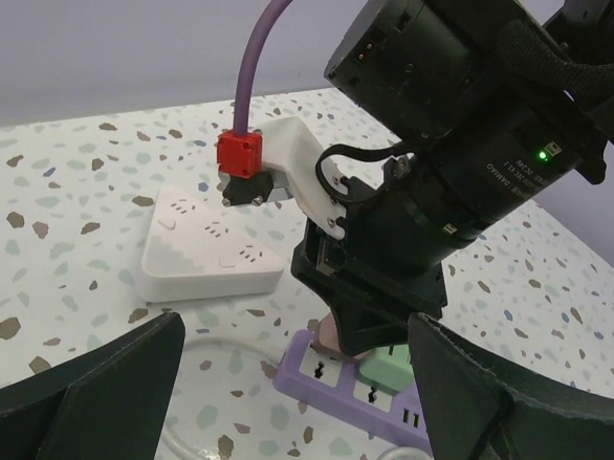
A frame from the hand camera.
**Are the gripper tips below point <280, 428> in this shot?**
No.

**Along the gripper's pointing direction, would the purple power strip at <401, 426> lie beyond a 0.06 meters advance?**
No.

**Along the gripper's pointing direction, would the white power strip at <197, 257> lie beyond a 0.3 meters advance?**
No.

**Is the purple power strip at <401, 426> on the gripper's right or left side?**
Right.

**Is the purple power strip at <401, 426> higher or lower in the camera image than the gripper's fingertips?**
Lower.

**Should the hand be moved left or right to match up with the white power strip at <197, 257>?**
Left.

